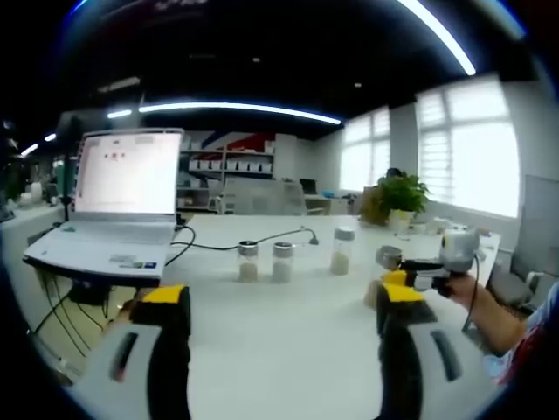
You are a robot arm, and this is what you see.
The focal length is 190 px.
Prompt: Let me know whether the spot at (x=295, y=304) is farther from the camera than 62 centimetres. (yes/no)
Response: No

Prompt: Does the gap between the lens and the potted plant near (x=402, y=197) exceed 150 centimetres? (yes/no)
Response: No

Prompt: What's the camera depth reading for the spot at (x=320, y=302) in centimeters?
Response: 34

